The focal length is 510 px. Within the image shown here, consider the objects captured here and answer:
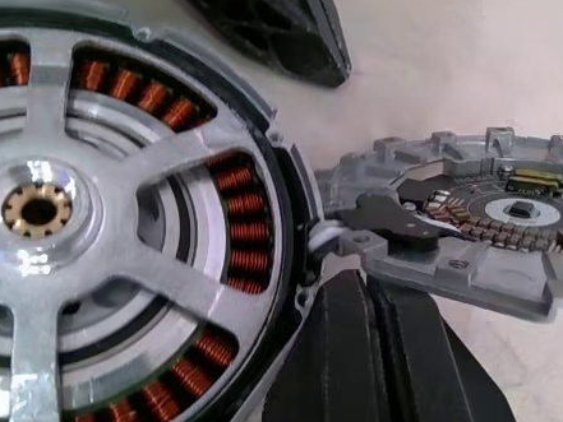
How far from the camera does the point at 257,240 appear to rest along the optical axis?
9.7cm

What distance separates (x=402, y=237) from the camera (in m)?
0.09

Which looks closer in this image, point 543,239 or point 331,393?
point 331,393

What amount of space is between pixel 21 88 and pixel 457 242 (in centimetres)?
8.5

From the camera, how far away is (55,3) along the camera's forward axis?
0.333 feet

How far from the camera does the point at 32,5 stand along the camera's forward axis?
0.10 meters

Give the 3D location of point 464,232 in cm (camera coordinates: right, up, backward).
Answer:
(3.5, -0.4, -9.4)

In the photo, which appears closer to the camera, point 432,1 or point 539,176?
point 539,176

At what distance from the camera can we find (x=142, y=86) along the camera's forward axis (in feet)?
0.34

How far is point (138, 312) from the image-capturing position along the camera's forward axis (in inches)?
3.52

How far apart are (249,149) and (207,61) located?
2.1 centimetres

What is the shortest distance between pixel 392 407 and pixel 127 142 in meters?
0.07

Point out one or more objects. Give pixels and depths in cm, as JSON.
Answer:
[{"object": "spoked rotor", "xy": [36, 209], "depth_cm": 8.6}, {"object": "motor housing", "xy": [240, 232], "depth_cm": 9.6}, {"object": "lid", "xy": [515, 232], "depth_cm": 9.2}]

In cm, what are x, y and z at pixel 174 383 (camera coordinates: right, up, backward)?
(-1.8, -2.8, -8.3)

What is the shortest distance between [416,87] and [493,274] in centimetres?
8.9

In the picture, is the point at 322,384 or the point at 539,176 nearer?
the point at 322,384

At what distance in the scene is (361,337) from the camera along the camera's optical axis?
68mm

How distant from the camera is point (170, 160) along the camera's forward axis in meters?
0.10
